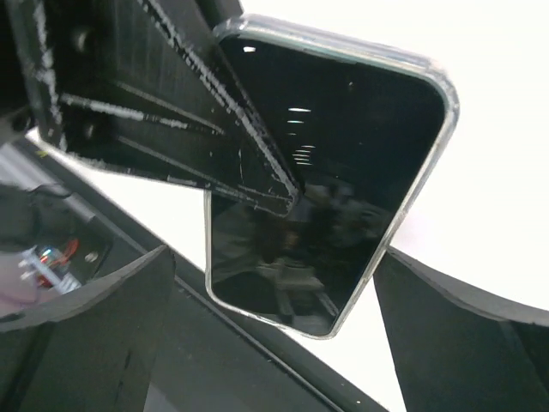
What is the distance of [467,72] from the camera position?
379mm

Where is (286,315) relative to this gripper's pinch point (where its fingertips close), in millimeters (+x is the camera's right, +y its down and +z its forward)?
(6, 32, 8)

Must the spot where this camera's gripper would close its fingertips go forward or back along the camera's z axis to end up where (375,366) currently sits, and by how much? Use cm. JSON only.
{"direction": "forward", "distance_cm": 21.2}

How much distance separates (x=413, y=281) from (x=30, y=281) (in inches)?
24.87

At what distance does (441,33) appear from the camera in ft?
1.299

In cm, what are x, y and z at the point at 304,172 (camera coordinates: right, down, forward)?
(1.0, -1.3, 11.5)

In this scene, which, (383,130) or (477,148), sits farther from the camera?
(477,148)

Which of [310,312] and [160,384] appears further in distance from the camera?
[160,384]

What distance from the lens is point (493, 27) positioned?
37.8 centimetres

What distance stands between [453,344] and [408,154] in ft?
0.177

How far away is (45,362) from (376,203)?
4.00 inches

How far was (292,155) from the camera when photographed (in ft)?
0.360

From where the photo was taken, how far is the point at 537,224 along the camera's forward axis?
333 mm

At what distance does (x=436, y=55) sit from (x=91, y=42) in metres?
0.409

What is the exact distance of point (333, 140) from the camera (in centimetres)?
10.6

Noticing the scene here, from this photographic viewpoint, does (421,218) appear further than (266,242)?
Yes

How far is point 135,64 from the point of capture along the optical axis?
0.097m

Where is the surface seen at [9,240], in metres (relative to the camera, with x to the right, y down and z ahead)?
(-0.347, 0.039, 0.431)

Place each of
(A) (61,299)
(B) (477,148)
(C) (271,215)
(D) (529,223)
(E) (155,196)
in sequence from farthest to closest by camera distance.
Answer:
(E) (155,196) → (B) (477,148) → (D) (529,223) → (C) (271,215) → (A) (61,299)

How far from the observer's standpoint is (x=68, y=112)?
0.322 ft

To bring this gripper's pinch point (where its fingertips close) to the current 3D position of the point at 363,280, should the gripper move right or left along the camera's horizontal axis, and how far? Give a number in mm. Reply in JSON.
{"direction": "right", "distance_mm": 38}

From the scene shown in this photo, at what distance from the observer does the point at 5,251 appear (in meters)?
0.452

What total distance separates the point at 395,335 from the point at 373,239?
0.116 feet

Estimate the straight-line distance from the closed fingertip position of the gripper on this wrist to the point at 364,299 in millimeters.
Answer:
263

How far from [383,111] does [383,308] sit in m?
0.078

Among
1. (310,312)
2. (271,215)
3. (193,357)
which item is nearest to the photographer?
(271,215)

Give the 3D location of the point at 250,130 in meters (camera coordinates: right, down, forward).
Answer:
(-0.008, -0.025, 0.103)
